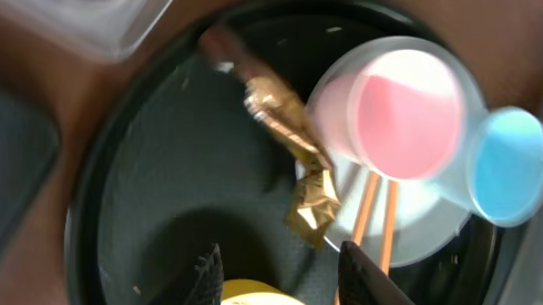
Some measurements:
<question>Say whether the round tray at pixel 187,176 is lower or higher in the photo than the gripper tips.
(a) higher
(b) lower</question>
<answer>a</answer>
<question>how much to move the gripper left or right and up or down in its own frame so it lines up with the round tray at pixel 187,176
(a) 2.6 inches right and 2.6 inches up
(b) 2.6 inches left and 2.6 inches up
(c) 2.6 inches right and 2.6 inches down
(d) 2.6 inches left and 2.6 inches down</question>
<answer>d</answer>
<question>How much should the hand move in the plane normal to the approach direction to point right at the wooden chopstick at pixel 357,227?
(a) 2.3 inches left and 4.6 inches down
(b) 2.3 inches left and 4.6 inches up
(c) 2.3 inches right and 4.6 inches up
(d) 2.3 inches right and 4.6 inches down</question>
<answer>d</answer>
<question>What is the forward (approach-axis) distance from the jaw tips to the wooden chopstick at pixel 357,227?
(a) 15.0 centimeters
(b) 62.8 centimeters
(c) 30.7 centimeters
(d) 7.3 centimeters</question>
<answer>a</answer>
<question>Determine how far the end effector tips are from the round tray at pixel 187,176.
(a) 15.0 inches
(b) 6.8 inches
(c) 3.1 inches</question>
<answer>b</answer>
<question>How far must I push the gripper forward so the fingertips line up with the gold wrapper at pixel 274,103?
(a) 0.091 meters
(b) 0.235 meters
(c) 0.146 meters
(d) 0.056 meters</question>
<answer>c</answer>
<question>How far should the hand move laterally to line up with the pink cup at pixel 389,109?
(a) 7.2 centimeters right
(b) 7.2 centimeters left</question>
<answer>a</answer>
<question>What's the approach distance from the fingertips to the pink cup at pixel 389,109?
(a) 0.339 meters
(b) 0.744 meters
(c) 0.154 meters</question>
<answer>c</answer>
